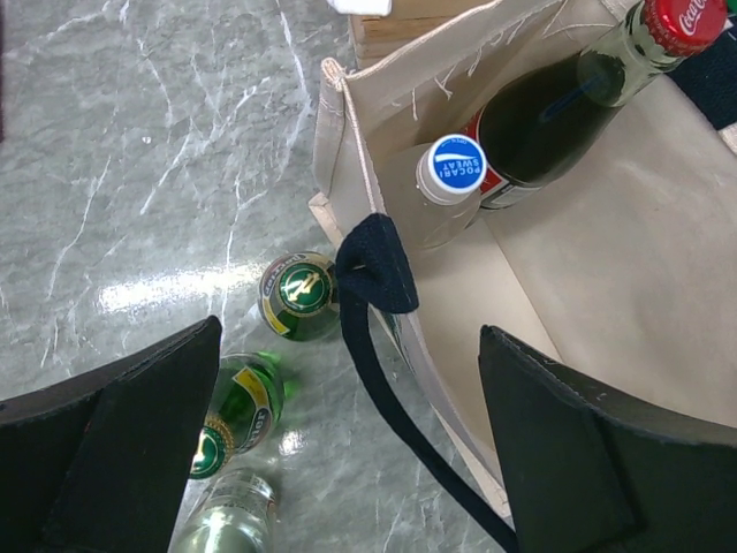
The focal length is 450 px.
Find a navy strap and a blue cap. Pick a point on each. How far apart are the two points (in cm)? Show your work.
Navy strap: pixel (372, 267), depth ≈ 15.9 cm
Blue cap: pixel (456, 160), depth ≈ 21.4 cm
Difference in the image plane ≈ 6.6 cm
Depth difference = 21.4 - 15.9 = 5.5 cm
Total distance = sqrt(difference in the image plane^2 + depth difference^2) = sqrt(6.6^2 + 5.5^2) = 8.6 cm
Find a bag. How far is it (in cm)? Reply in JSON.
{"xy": [610, 270], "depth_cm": 33.4}
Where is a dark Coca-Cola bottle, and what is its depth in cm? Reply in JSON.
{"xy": [546, 118], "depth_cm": 21.5}
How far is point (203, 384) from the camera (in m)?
0.134
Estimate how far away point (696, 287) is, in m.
0.271
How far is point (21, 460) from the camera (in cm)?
6.5
